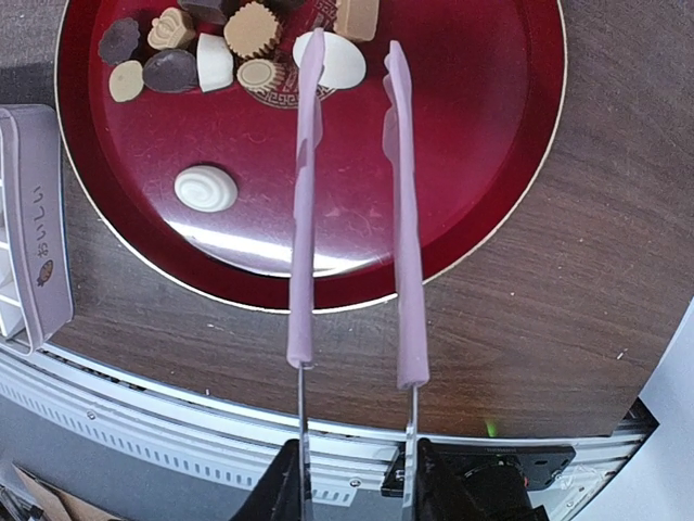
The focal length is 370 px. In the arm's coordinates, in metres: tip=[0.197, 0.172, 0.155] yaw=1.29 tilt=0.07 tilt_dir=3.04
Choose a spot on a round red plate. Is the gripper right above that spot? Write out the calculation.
Round red plate: pixel (488, 60)
Spot straight below the gripper: (358, 266)
Offset right in the picture ~ 0.077 m
Offset up in the picture ~ 0.126 m
Picture right, in the arm's axes = (cos(yaw), sin(yaw)) = (cos(1.29), sin(1.29)) = (0.277, 0.961)
Picture up, in the arm's axes = (-sin(yaw), cos(yaw)) = (-0.961, 0.277)
Move = offset right * picture right + offset up * picture up = 0.077 * (0.277, 0.961) + 0.126 * (-0.961, 0.277) = (-0.100, 0.109) m
Goal = tip + move = (0.197, 0.172) + (-0.100, 0.109) = (0.097, 0.281) m
Length of the move = sqrt((-0.100)**2 + 0.109**2) = 0.148 m
Lined up (within 0.02 m)? 0.148 >= 0.02, so no
